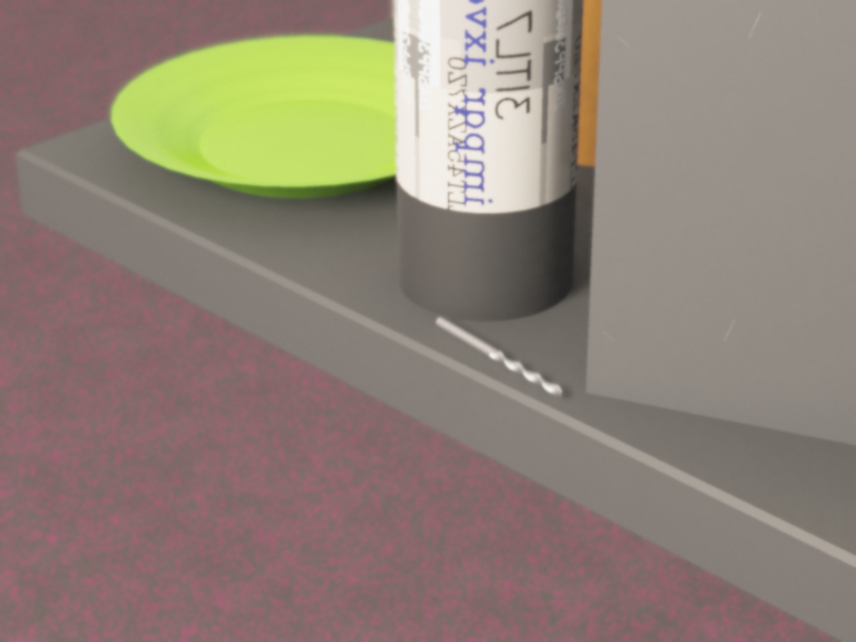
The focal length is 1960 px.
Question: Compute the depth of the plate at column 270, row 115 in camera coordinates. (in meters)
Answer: 0.79 metres.

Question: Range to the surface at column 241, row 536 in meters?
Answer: 2.16 metres.

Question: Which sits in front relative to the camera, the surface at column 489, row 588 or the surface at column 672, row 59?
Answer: The surface at column 672, row 59.

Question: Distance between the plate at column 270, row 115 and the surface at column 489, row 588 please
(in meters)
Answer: 1.34 metres.

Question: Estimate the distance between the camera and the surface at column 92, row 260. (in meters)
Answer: 2.74 metres.

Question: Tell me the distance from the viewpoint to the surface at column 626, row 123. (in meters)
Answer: 0.56 metres.

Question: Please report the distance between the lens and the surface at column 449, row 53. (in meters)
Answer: 0.61 metres.

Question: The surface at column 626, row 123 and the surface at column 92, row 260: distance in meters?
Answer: 2.24 metres.

